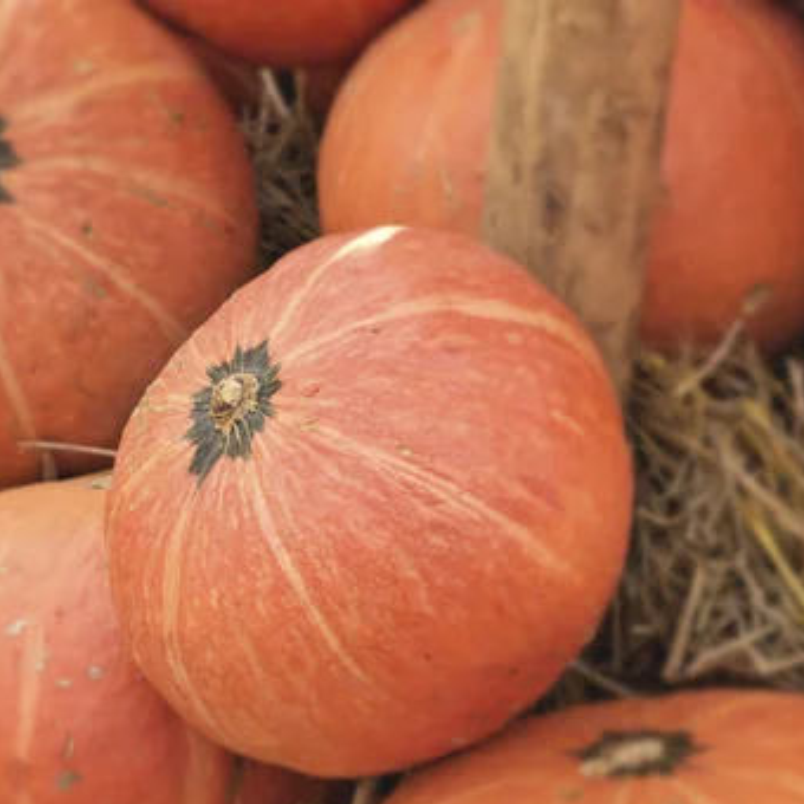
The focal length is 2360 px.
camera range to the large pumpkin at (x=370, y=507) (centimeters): 90.6
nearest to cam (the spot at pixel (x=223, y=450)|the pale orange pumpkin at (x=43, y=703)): spot at pixel (x=223, y=450)
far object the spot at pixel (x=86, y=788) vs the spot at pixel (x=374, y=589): spot at pixel (x=86, y=788)
